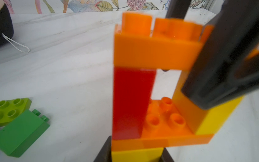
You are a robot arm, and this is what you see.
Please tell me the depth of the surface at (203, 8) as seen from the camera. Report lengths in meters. 0.625
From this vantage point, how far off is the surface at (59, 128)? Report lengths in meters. 0.141
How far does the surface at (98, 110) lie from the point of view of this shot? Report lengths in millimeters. 160
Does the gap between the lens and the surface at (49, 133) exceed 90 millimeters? yep
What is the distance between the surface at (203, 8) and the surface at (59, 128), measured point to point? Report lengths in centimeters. 87.4
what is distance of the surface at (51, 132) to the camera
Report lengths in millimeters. 137
